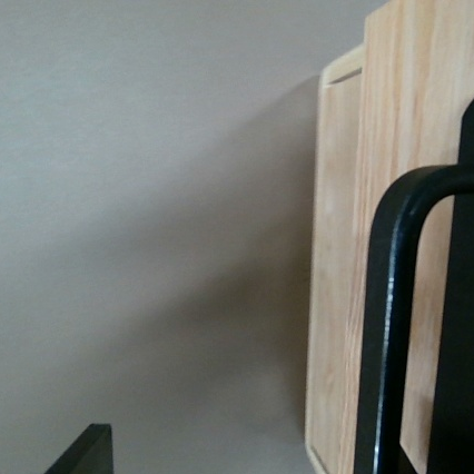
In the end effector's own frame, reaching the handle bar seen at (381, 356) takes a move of 3.8 centimeters right, 4.3 centimeters up and 5.7 centimeters back.
